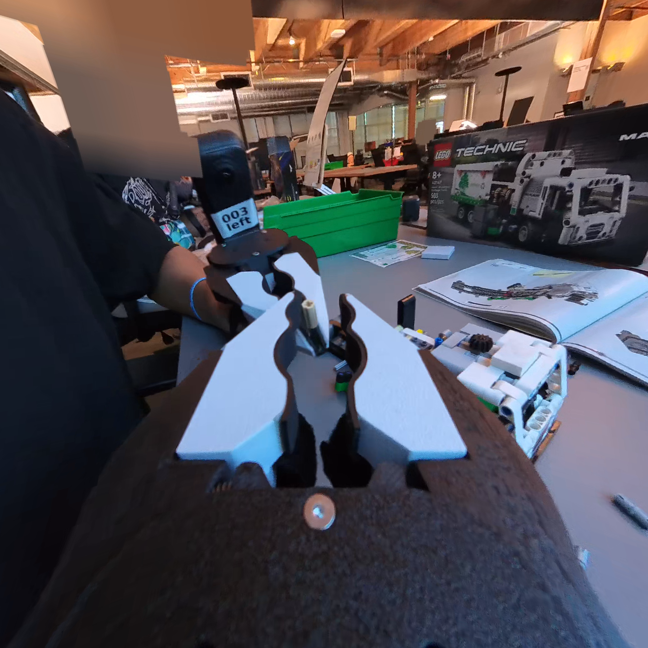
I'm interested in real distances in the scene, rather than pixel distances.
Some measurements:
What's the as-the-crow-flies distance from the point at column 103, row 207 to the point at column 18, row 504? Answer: 0.309 m.
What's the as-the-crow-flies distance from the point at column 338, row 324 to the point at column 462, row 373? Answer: 0.162 m.
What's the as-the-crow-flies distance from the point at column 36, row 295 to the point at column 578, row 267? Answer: 0.616 m.
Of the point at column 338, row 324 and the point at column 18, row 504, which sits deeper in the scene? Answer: The point at column 338, row 324.
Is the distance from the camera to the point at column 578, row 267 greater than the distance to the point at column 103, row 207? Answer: Yes.
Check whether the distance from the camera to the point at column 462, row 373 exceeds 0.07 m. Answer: Yes.
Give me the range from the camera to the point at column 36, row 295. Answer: 0.188 m.
